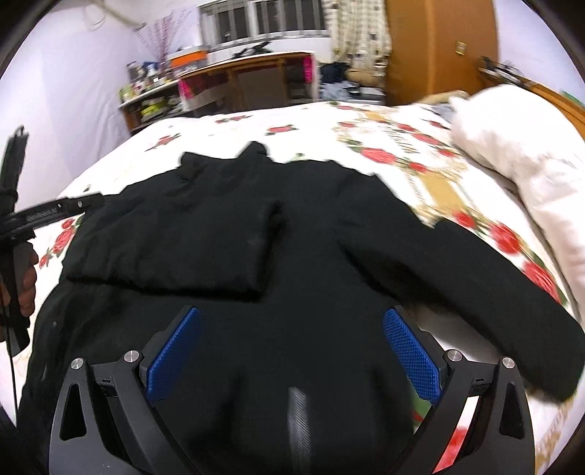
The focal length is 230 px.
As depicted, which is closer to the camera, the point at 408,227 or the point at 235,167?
the point at 408,227

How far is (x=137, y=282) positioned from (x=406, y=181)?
48.7cm

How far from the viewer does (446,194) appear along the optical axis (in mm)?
371

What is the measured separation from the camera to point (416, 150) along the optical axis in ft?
1.71

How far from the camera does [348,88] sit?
1228 millimetres

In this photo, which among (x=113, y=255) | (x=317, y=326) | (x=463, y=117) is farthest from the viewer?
(x=463, y=117)

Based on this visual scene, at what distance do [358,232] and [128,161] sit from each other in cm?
85.2

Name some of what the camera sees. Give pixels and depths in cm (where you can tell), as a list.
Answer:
- zipper [298, 413]: 12.9 cm
- white duvet [519, 145]
- large black jacket [311, 234]: 24.7 cm
- wardrobe [438, 48]

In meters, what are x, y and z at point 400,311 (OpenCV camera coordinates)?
(0.054, 0.033, 0.098)

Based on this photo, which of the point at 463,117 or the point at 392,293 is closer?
the point at 392,293

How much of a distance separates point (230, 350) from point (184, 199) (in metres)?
0.26

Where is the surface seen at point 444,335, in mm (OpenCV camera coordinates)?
(165, 97, 186)

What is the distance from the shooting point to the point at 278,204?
0.25 metres

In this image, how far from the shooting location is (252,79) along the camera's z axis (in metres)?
1.40

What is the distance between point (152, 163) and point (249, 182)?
483 millimetres

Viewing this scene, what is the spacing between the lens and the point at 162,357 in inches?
2.62

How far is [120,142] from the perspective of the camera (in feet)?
4.25

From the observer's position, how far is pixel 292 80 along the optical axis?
50.92 inches
